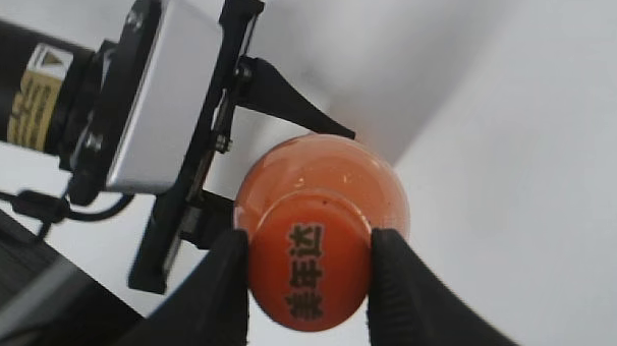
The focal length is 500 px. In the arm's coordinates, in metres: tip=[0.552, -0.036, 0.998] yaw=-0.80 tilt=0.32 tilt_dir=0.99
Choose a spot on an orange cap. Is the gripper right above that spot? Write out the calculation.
Orange cap: at (309, 263)
Spot straight below the gripper: (311, 269)
Gap right in the picture ~ 0.000 m
Gap up in the picture ~ 0.006 m
Picture right, in the arm's axes = (cos(yaw), sin(yaw)) = (cos(-0.80), sin(-0.80)) = (0.697, -0.717)
Picture up, in the arm's axes = (-sin(yaw), cos(yaw)) = (0.717, 0.697)
Move = gap right * picture right + gap up * picture up = 0.000 * (0.697, -0.717) + 0.006 * (0.717, 0.697) = (0.004, 0.004) m
Goal = tip + move = (0.552, -0.036) + (0.004, 0.004) = (0.556, -0.032) m
Distance to move = sqrt(0.004**2 + 0.004**2) = 0.006 m
Lined up (within 0.02 m)? 0.006 < 0.02, so yes
